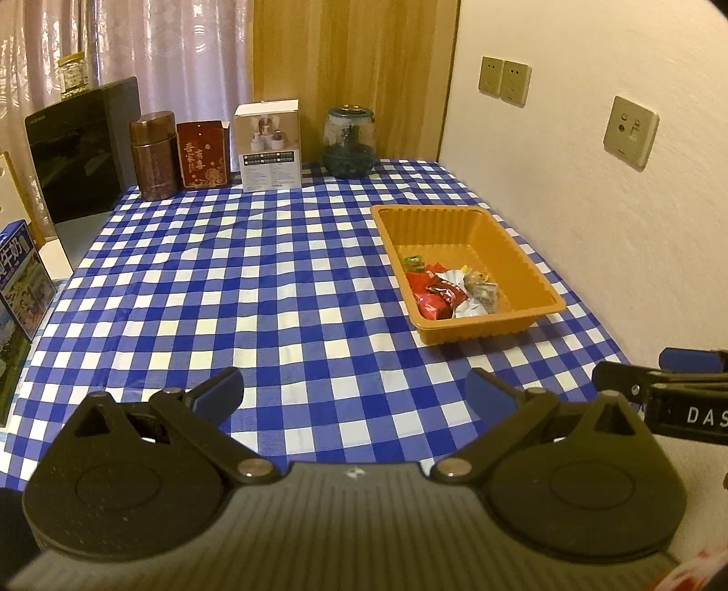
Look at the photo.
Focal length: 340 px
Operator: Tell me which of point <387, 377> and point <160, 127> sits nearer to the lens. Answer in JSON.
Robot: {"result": "point <387, 377>"}
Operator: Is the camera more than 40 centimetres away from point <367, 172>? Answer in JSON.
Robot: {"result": true}
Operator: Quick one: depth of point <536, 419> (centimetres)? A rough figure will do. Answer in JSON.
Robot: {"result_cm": 7}
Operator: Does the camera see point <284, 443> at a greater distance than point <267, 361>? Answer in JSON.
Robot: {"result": false}
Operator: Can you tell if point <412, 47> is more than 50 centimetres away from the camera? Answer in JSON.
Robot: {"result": true}
